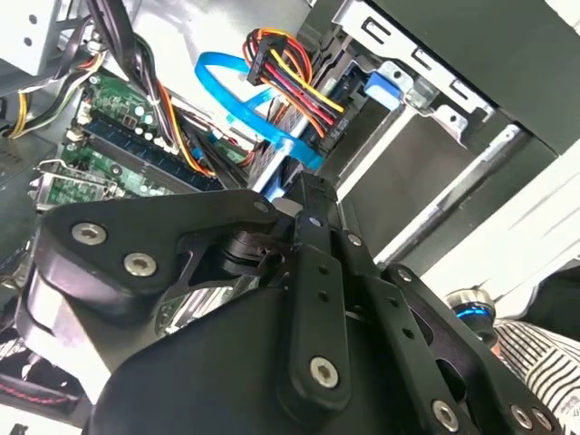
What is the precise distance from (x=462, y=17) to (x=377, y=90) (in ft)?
0.135

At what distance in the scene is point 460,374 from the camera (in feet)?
0.311

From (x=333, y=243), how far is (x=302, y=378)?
0.069 m

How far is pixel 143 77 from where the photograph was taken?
24.1 cm

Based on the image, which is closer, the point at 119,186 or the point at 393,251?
the point at 393,251

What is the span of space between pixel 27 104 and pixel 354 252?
1.011ft

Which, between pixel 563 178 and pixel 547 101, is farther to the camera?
pixel 563 178

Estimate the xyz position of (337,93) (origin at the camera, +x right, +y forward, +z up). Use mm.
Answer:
(24, 176, 60)

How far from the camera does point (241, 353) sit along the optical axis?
0.067 m

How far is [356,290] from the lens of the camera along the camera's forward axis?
104mm

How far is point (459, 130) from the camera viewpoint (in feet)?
0.570

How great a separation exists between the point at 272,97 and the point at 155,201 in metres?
0.186

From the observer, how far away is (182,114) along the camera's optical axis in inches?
10.62

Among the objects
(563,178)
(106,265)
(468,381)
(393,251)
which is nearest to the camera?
(106,265)

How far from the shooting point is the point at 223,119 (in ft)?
0.878

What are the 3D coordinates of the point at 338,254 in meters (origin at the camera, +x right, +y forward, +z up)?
(0.017, 0.120, -0.013)

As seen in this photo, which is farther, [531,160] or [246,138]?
[246,138]

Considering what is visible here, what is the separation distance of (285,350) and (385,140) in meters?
0.140

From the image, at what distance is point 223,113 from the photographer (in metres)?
0.270

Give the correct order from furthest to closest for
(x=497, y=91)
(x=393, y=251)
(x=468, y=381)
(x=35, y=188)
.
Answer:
(x=35, y=188) > (x=393, y=251) > (x=497, y=91) > (x=468, y=381)

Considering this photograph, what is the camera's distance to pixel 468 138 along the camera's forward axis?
17.0 cm

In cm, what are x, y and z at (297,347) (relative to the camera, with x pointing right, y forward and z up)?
(0.2, 6.5, -2.4)

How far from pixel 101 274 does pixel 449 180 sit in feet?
0.561
